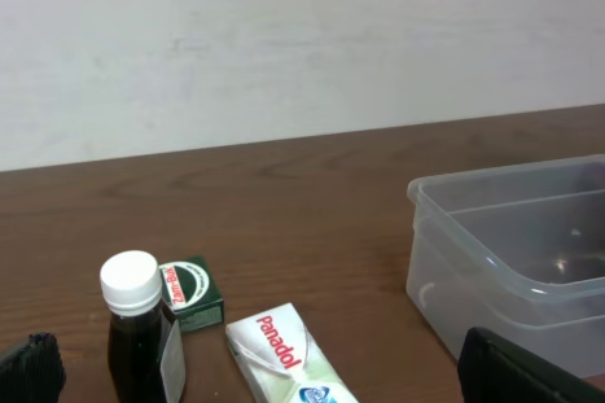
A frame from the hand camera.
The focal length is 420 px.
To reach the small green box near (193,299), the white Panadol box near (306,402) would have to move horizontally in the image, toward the left.
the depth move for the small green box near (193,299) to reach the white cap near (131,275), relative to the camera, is closer
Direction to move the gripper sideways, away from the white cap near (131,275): right.
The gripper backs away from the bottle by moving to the right.
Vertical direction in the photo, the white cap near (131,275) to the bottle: down.
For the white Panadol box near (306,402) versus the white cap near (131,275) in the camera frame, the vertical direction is down.
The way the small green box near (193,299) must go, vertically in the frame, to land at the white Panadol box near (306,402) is down.
